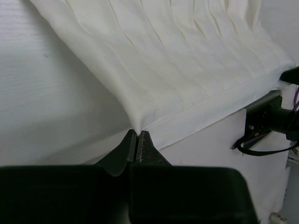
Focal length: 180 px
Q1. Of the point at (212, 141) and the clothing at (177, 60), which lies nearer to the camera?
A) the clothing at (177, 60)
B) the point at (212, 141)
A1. A) the clothing at (177, 60)

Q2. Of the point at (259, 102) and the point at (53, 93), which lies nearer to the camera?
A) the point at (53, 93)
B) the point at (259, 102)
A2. A) the point at (53, 93)

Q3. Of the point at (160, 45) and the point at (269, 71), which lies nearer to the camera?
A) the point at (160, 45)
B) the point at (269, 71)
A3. A) the point at (160, 45)

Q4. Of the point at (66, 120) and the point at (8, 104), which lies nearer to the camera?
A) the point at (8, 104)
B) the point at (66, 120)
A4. A) the point at (8, 104)

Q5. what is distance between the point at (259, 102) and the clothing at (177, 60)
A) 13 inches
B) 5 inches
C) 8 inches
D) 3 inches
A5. A) 13 inches

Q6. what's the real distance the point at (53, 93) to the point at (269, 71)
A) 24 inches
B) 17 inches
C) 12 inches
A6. C) 12 inches

